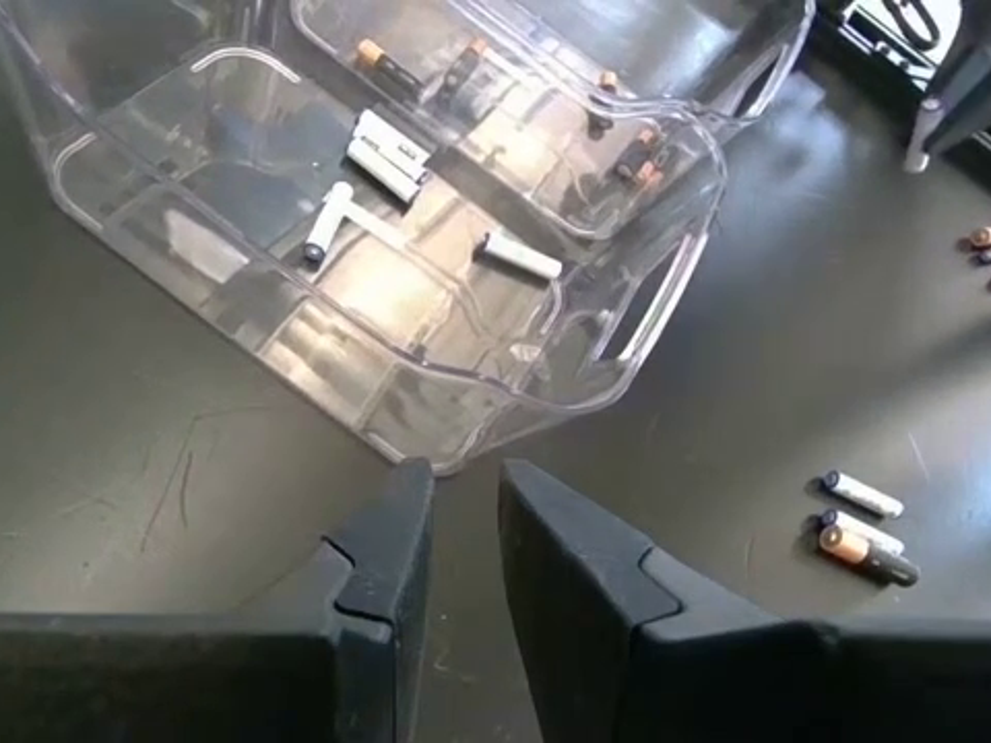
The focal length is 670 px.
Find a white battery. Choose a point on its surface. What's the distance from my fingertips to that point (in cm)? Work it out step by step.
Where the fingertips would meet: at (464, 495), depth ~ 11.0 cm
White battery: at (504, 248), depth ~ 33.7 cm
Forward = object depth - fingertip depth = 33.7 - 11.0 = 22.7 cm
Right of the fingertips ~ 4.1 cm
Down from the fingertips ~ -8.4 cm
Distance = sqrt(forward**2 + right**2 + down**2) = sqrt(22.7**2 + 4.1**2 + (-8.4)**2) = 24.5 cm
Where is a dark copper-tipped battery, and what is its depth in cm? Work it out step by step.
Location: (876, 564)
Edges: (820, 533), (915, 583)
Span in the image = sqrt((915 - 820)**2 + (583 - 533)**2) = 107 px
Actual span ~ 5.2 cm
Distance from the camera = focal length * actual span / span in the image = 670 * 5.2 / 107 = 32.6 cm
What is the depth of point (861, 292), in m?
0.43
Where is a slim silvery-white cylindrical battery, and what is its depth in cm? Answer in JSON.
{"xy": [329, 217], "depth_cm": 31.8}
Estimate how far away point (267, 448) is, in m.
0.27
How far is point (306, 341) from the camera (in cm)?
28.9
